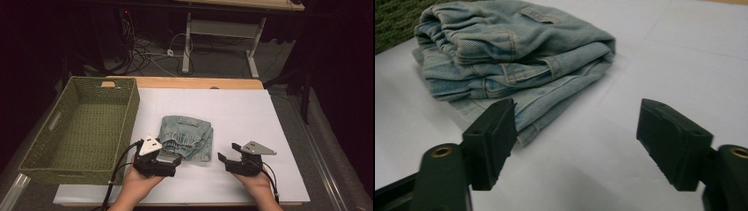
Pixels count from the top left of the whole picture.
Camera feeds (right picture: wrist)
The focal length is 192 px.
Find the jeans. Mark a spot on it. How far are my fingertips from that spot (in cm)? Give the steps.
Where the fingertips would meet: pixel (576, 116), depth ≈ 11.2 cm
Jeans: pixel (507, 48), depth ≈ 15.9 cm
Ahead = object depth - fingertip depth = 15.9 - 11.2 = 4.7 cm
Right of the fingertips ≈ -5.4 cm
Down from the fingertips ≈ -5.4 cm
Total distance = √(ahead² + right² + down²) = √(4.7² + (-5.4)² + (-5.4)²) = 9.0 cm
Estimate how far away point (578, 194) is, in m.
0.127
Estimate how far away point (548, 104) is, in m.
0.158
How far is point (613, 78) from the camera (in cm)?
20.1
